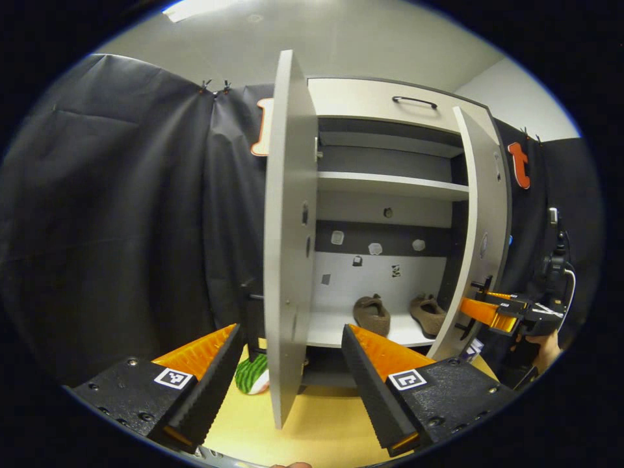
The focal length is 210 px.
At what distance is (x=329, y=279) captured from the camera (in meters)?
0.71

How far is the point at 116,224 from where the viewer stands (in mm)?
383

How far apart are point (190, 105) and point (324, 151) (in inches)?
22.89

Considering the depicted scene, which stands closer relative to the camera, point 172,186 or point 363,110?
point 363,110

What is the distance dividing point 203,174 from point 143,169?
0.26m

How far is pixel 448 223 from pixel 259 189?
2.275 ft

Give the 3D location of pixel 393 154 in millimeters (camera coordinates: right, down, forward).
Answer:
(293, -317, 647)

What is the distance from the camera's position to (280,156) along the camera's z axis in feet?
0.52

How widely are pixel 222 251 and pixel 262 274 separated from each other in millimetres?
180

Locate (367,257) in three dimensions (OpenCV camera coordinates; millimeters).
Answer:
(191, 89, 688)

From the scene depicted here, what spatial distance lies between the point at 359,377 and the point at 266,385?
615mm

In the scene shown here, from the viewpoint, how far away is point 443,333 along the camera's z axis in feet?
1.28

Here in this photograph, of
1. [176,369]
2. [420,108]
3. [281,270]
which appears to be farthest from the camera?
[420,108]

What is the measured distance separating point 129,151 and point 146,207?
212 mm

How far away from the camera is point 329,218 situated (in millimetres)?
697

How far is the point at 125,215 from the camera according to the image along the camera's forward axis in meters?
0.41

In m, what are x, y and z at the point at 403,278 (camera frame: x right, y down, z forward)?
(0.330, 0.177, 0.674)

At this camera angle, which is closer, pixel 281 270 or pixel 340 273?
pixel 281 270

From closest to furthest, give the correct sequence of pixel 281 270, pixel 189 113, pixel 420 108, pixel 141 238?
pixel 281 270 < pixel 420 108 < pixel 141 238 < pixel 189 113

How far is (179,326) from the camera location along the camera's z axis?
0.58 metres

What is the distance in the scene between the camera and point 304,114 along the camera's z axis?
23.2 cm

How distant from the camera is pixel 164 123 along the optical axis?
48.4 cm

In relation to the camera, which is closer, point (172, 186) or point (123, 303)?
point (123, 303)
